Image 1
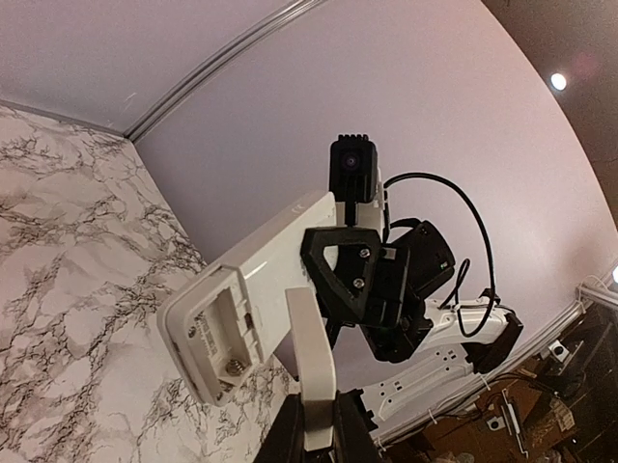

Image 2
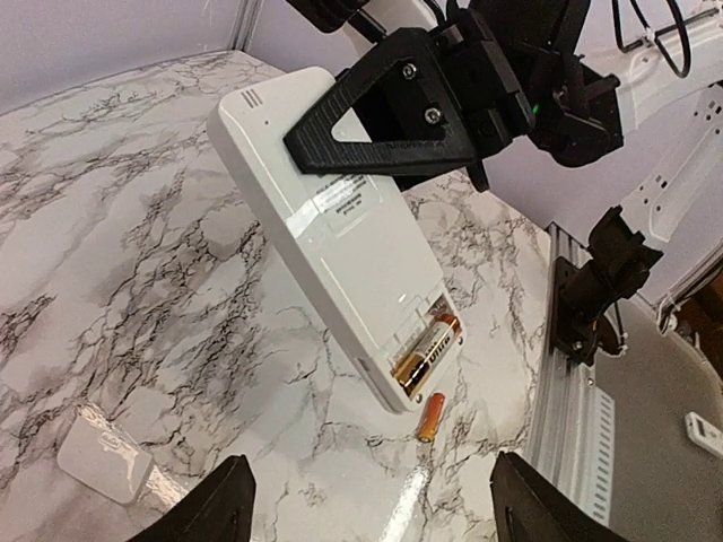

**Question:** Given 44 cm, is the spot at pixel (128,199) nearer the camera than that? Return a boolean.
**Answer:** True

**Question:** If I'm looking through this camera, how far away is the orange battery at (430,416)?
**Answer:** Roughly 27.8 cm.

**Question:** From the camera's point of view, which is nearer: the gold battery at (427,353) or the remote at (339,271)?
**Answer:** The remote.

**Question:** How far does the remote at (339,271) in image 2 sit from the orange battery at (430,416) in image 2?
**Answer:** Roughly 19.4 cm.

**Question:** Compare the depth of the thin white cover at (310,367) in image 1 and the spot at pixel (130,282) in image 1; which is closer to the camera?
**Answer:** The thin white cover at (310,367) in image 1.

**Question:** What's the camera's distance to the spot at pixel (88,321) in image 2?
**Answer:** Roughly 22.2 cm.

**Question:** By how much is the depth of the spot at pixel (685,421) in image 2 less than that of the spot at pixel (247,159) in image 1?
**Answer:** 29.8 cm.

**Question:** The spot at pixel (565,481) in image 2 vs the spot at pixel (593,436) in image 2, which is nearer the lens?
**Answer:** The spot at pixel (565,481) in image 2.

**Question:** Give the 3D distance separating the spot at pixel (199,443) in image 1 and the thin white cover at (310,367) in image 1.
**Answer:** Roughly 36.7 cm.

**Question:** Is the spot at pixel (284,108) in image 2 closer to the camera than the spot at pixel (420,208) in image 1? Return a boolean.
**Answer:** True

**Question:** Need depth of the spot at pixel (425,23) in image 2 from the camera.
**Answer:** Roughly 15.7 cm.

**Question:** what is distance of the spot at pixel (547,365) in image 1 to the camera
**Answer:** Roughly 67.4 cm.

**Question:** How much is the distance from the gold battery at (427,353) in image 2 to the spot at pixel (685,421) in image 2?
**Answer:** Roughly 56.1 cm.

